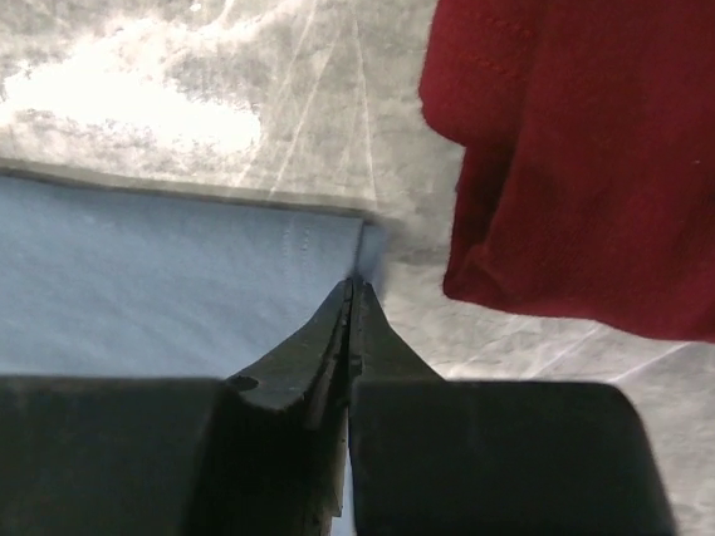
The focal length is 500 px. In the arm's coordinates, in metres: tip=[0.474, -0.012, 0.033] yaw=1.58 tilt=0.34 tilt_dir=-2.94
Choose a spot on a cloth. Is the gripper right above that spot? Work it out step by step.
Cloth: at (594, 65)
Going straight down, the gripper lands at: (358, 268)
Error right in the image ≈ 0.045 m
Error up in the image ≈ 0.076 m
Image right, in the arm's axes = (cos(yaw), sin(yaw)) = (cos(1.58), sin(1.58)) = (-0.009, 1.000)
Image up, in the arm's axes = (-sin(yaw), cos(yaw)) = (-1.000, -0.009)
Move = error right × image right + error up × image up = 0.045 × (-0.009, 1.000) + 0.076 × (-1.000, -0.009) = (-0.076, 0.044) m
New position = tip + move = (0.474, -0.012) + (-0.076, 0.044) = (0.398, 0.032) m
Distance to move = √((-0.076)² + 0.044²) = 0.088 m
Lined up (within 0.02 m)? 0.088 ≥ 0.02, so no
